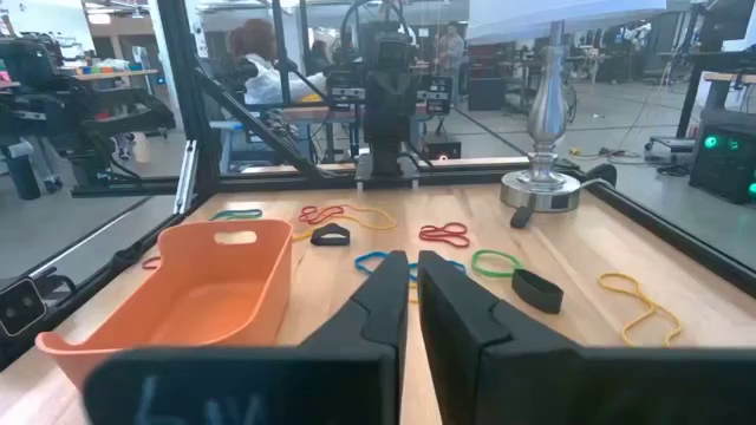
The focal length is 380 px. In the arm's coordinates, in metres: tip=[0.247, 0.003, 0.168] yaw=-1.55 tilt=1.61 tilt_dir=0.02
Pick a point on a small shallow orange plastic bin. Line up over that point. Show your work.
Small shallow orange plastic bin: pixel (210, 300)
Where the gripper would land: below the image
Gap right in the image ~ -0.199 m
Gap up in the image ~ 0.264 m
Image right, in the arm's axes = (cos(yaw), sin(yaw)) = (cos(-1.55), sin(-1.55)) = (0.021, -1.000)
Image up, in the arm's axes = (-sin(yaw), cos(yaw)) = (1.000, 0.021)
Move = gap right * image right + gap up * image up = -0.199 * (0.021, -1.000) + 0.264 * (1.000, 0.021) = (0.260, 0.205) m
Target = tip + move = (0.247, 0.003) + (0.260, 0.205) = (0.507, 0.208) m
Length of the move = sqrt(0.260**2 + 0.205**2) = 0.331 m
Lined up before the move (within 0.02 m)? 0.331 >= 0.02, so no
